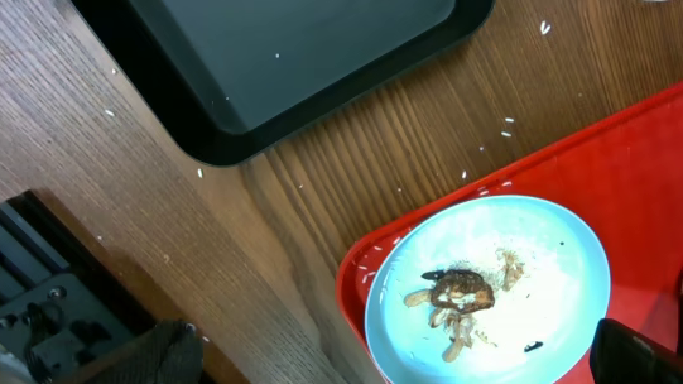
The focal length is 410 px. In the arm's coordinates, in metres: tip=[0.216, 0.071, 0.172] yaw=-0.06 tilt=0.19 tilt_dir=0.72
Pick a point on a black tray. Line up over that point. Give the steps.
Black tray: at (222, 126)
Where the gripper would land: (357, 156)
Offset right in the image: about -0.081 m
Offset up in the image: about 0.022 m
Image right, in the arm's axes = (cos(yaw), sin(yaw)) = (cos(-0.06), sin(-0.06)) = (0.998, -0.060)
Image up, in the arm's axes = (-sin(yaw), cos(yaw)) = (0.060, 0.998)
Move = offset right * image right + offset up * image up = -0.081 * (0.998, -0.060) + 0.022 * (0.060, 0.998) = (-0.080, 0.027) m
Goal = tip + move = (0.216, 0.071) + (-0.080, 0.027) = (0.136, 0.098) m
Distance to move = sqrt((-0.080)^2 + 0.027^2) = 0.084 m
Lined up before the move (within 0.02 m)? 0.084 >= 0.02, so no
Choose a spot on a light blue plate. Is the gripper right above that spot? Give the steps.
Light blue plate: at (486, 382)
Where the gripper would land: (357, 156)
Offset right in the image: about 0.102 m
Offset up in the image: about -0.189 m
Image right, in the arm's axes = (cos(yaw), sin(yaw)) = (cos(-0.06), sin(-0.06)) = (0.998, -0.060)
Image up, in the arm's axes = (-sin(yaw), cos(yaw)) = (0.060, 0.998)
Move = offset right * image right + offset up * image up = 0.102 * (0.998, -0.060) + (-0.189) * (0.060, 0.998) = (0.090, -0.195) m
Goal = tip + move = (0.216, 0.071) + (0.090, -0.195) = (0.306, -0.124) m
Distance to move = sqrt(0.090^2 + (-0.195)^2) = 0.215 m
Lined up (within 0.02 m)? 0.215 >= 0.02, so no
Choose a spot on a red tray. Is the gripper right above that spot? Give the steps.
Red tray: at (677, 171)
Where the gripper would land: (357, 156)
Offset right in the image: about 0.238 m
Offset up in the image: about -0.016 m
Image right, in the arm's axes = (cos(yaw), sin(yaw)) = (cos(-0.06), sin(-0.06)) = (0.998, -0.060)
Image up, in the arm's axes = (-sin(yaw), cos(yaw)) = (0.060, 0.998)
Move = offset right * image right + offset up * image up = 0.238 * (0.998, -0.060) + (-0.016) * (0.060, 0.998) = (0.237, -0.030) m
Goal = tip + move = (0.216, 0.071) + (0.237, -0.030) = (0.453, 0.041) m
Distance to move = sqrt(0.237^2 + (-0.030)^2) = 0.239 m
Lined up (within 0.02 m)? 0.239 >= 0.02, so no
